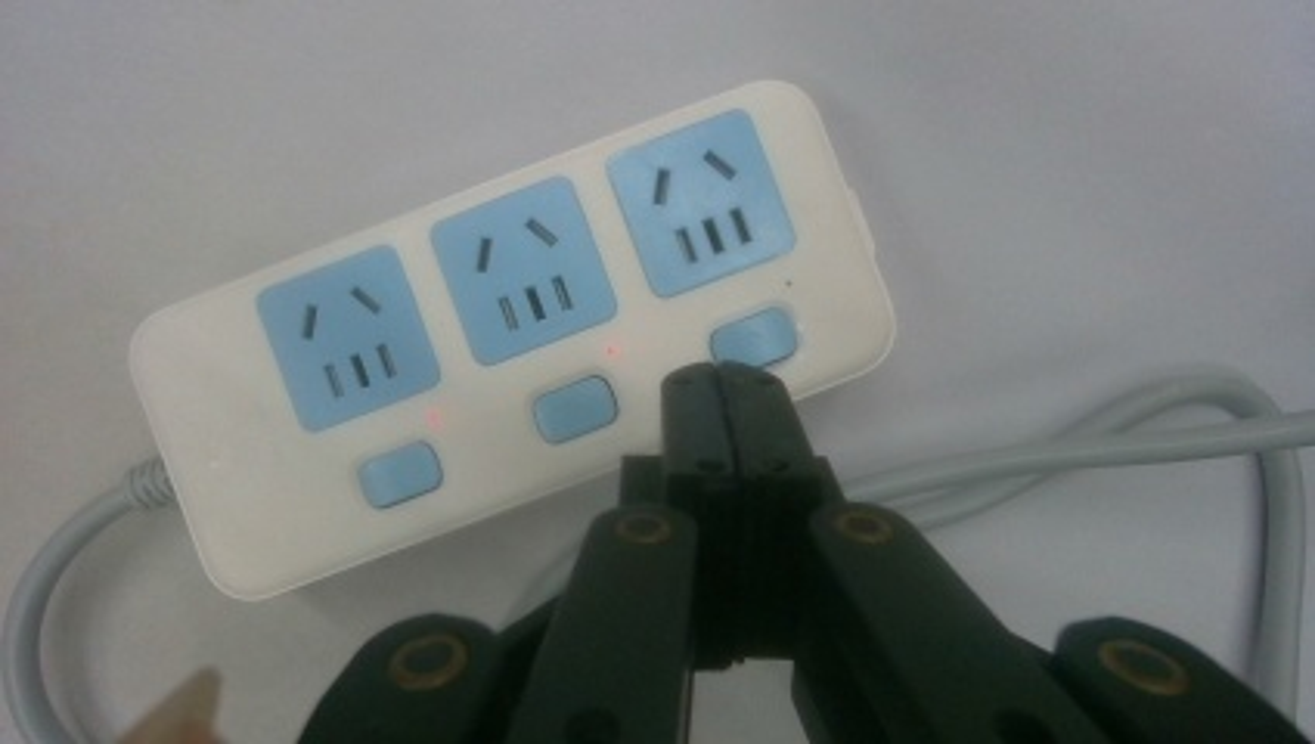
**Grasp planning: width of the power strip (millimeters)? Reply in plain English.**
The power strip: about 68 mm.

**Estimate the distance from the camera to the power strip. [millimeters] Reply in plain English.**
Around 149 mm.

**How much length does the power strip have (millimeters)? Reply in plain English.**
It measures roughly 164 mm.

